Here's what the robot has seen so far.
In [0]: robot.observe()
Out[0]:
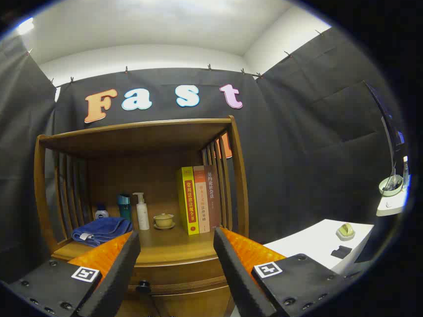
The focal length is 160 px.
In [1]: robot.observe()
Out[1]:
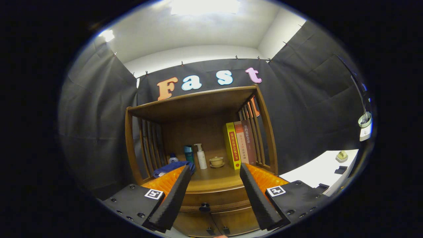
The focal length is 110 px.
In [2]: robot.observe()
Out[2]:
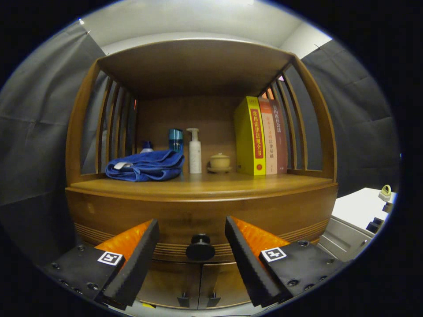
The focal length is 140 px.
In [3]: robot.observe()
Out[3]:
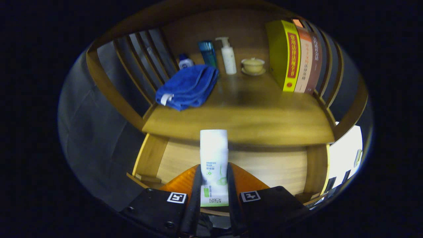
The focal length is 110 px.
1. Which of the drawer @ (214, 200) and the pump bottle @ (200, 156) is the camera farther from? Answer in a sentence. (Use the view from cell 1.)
The pump bottle is deeper.
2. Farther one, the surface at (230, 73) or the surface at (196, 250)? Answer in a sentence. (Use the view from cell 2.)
The surface at (230, 73) is further.
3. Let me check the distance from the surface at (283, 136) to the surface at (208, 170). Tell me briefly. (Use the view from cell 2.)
Straight line: 0.295 metres.
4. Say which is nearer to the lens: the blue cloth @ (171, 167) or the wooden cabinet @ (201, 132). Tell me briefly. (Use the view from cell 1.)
The blue cloth, I think.
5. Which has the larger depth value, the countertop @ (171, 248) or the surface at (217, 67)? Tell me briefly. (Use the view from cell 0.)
Probably the surface at (217, 67).
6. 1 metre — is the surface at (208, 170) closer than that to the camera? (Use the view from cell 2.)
yep
